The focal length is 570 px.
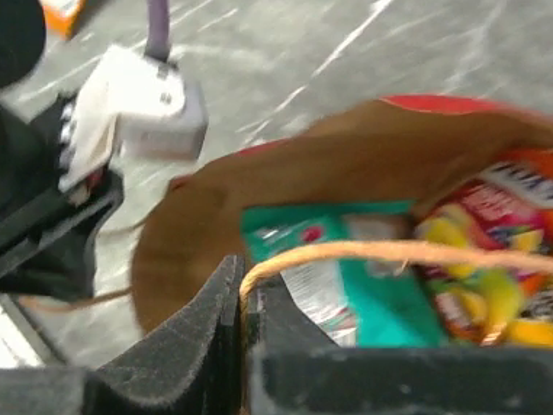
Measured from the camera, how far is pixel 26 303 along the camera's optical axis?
20.39 inches

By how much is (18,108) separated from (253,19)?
0.24 meters

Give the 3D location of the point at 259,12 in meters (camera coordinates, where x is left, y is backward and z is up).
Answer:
(0.016, -0.519, 0.179)

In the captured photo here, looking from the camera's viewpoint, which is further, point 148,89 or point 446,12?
point 446,12

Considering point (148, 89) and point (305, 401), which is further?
point (148, 89)

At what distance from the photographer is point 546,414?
3.8cm

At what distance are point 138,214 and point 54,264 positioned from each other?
8.45 inches

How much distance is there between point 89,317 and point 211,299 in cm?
42.6

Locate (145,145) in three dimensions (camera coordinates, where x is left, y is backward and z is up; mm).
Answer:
(59, -259, 28)

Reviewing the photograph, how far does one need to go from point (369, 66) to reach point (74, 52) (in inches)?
11.12

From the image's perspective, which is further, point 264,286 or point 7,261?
point 7,261

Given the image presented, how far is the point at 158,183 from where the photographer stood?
20.11 inches

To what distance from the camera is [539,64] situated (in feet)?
1.53

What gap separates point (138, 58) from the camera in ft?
0.88

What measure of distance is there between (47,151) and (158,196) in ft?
0.75

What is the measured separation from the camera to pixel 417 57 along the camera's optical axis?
1.597ft

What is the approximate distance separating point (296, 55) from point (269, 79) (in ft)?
0.10

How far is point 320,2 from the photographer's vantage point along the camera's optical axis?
0.51 metres

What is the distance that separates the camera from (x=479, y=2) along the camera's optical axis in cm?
48.4

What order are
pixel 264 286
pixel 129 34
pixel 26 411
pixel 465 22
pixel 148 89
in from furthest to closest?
pixel 129 34 > pixel 465 22 > pixel 148 89 > pixel 264 286 > pixel 26 411

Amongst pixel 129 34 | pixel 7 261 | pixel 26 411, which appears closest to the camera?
pixel 26 411

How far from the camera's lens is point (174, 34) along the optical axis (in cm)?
53.1

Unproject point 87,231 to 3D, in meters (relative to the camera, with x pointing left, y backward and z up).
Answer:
(0.097, -0.293, -0.012)
